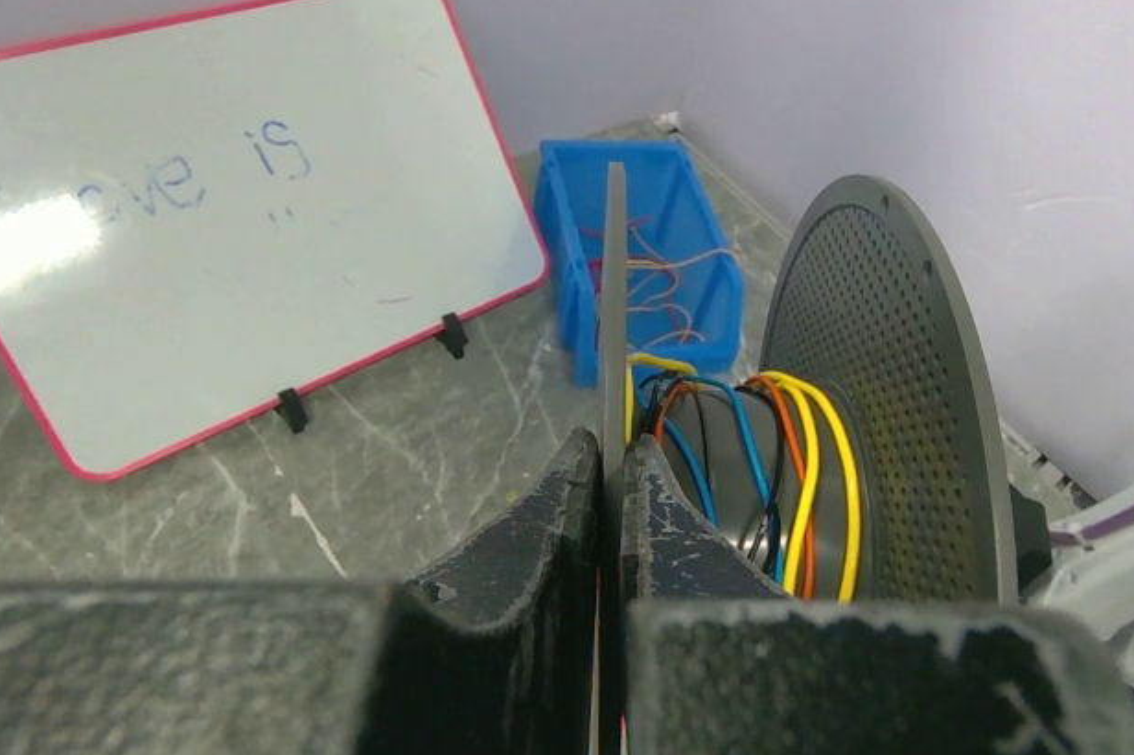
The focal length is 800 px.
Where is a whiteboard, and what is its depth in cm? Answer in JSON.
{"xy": [212, 188], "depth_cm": 61.0}
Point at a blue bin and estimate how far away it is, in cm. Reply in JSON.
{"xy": [683, 323], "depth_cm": 81.1}
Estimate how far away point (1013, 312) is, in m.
0.824
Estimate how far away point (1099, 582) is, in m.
0.439
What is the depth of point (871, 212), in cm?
18.7
